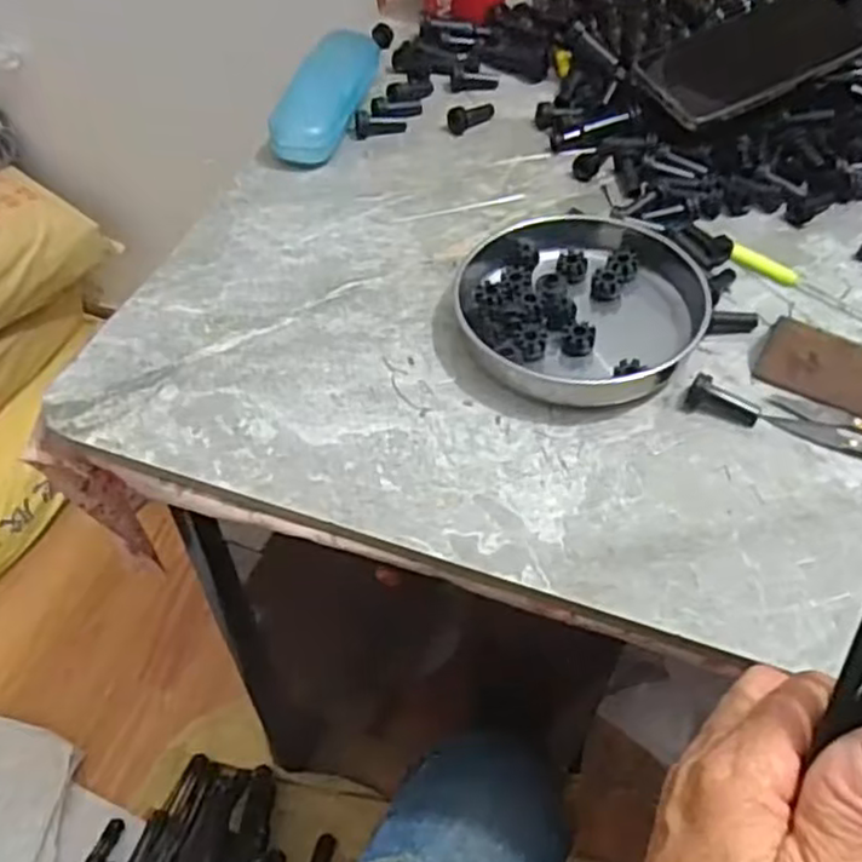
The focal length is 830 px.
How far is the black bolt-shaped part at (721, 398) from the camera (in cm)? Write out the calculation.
Endpoints: (689, 385), (753, 426)
True size ≈ 4.0 cm
Size in pixels = √((753 − 689)² + (426 − 385)²) = 76 px
Distance = focal length × true size ÷ size in pixels = 830 × 4.0 ÷ 76 = 43.7 cm
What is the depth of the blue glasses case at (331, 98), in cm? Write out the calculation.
Endpoints: (360, 32), (285, 164)
True size ≈ 11.3 cm
Size in pixels = √((360 − 285)² + (164 − 32)²) = 152 px
Distance = focal length × true size ÷ size in pixels = 830 × 11.3 ÷ 152 = 61.7 cm
